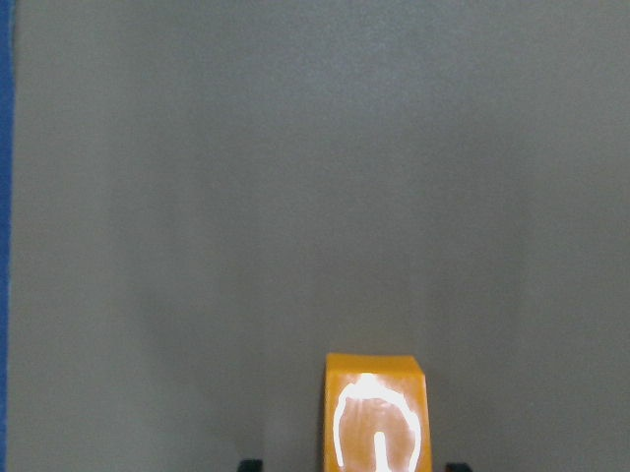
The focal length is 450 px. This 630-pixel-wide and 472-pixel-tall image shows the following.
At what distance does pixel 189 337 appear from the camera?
0.542ft

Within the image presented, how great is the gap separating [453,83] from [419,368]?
99mm

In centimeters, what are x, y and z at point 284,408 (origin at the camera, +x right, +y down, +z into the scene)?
(-1.1, 6.3, 16.5)

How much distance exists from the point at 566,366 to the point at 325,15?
0.497 ft

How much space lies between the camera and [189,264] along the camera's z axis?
16.4 centimetres

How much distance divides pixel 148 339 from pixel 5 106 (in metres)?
0.099

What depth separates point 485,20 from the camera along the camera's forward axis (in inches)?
6.24

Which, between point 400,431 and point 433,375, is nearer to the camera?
point 400,431

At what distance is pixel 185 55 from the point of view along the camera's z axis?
6.35 inches

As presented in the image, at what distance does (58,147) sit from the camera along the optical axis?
164mm

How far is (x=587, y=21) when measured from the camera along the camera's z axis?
6.21 inches

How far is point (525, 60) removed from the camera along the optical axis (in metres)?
0.159

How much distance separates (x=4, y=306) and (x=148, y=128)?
8.4cm

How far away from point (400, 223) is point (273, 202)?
4.6 cm

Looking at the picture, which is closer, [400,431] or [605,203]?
[400,431]

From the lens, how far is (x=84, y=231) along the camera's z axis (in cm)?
16.5

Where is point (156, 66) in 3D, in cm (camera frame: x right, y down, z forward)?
(-5.7, -6.0, 16.2)

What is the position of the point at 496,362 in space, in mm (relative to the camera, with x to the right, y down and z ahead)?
(65, 46, 163)

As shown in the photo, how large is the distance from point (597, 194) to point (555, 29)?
0.196 ft

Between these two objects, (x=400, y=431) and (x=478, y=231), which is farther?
(x=478, y=231)

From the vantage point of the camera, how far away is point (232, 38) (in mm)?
161
